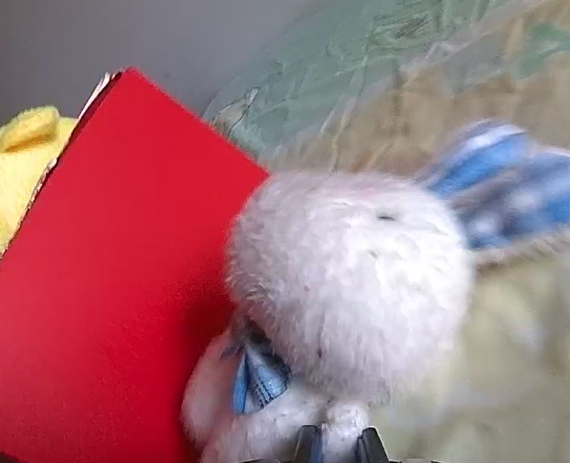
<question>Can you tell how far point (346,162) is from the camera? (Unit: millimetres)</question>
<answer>299 millimetres.</answer>
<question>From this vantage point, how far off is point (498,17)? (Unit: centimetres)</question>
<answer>26.5 centimetres.</answer>
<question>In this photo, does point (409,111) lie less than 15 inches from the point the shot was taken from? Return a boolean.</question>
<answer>True</answer>
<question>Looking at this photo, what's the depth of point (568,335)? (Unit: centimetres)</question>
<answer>13.0 centimetres.</answer>
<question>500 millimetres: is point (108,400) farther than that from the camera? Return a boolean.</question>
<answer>False</answer>
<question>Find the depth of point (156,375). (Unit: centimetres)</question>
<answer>22.0 centimetres.</answer>
